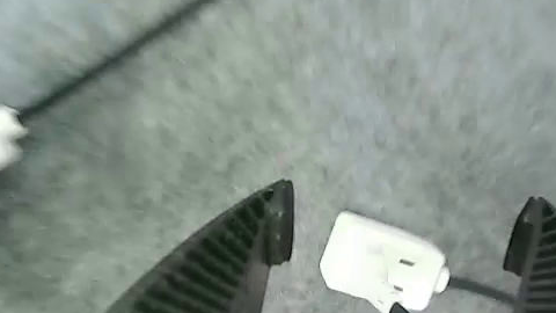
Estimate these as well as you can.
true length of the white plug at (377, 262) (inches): 2.0
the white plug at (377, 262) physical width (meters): 0.034
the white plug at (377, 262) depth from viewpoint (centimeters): 22.0
